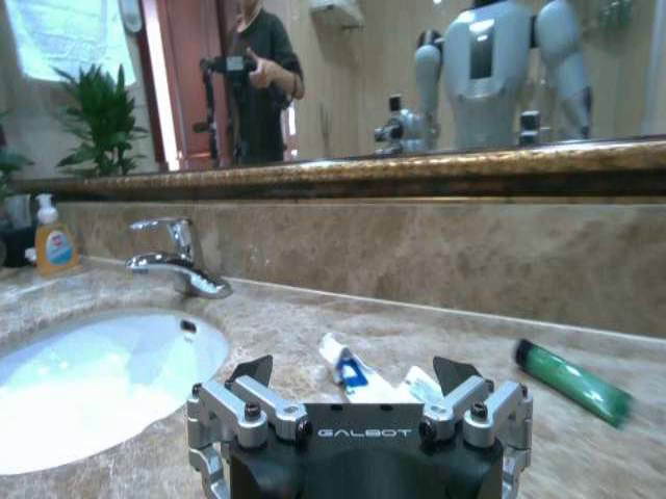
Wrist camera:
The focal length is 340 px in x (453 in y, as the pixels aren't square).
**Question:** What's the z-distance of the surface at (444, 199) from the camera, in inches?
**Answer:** 19.4 in

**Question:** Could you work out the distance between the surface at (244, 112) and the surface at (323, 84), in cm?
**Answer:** 114.9 cm

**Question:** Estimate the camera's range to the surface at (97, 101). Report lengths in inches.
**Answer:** 47.0 in

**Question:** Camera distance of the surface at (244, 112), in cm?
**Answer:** 160.0 cm

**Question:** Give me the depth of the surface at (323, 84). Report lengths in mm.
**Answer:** 2588 mm

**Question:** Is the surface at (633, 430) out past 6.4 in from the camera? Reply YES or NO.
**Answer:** YES

